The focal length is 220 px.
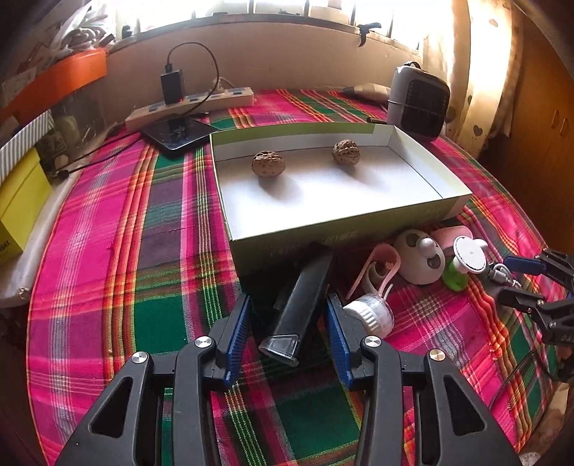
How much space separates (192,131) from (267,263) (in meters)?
0.23

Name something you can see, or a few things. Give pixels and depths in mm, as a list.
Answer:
- green-sided white box [359,222]: 135 mm
- phone [178,133]: 255 mm
- small white-capped jar [369,315]: 102 mm

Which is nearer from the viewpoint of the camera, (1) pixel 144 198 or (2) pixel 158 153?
(1) pixel 144 198

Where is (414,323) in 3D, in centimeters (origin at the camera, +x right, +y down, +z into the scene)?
(8.6, 5.3, 12.3)

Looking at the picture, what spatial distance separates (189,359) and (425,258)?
15.3 centimetres

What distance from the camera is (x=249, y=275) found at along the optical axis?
5.45 inches

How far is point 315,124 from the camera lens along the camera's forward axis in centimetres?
22.3

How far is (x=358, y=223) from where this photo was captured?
13.6cm

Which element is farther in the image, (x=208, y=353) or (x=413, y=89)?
(x=413, y=89)

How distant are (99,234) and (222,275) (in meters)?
0.14

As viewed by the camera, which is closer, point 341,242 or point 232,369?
point 232,369

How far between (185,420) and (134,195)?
8.53 inches

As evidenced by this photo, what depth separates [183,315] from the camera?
0.395 ft

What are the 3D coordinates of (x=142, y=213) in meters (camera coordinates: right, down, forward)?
(-0.133, -0.028, 0.171)

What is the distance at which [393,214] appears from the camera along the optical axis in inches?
5.65

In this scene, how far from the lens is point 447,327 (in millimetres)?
120

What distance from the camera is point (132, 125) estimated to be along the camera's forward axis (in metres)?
0.30

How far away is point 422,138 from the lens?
1.019 ft
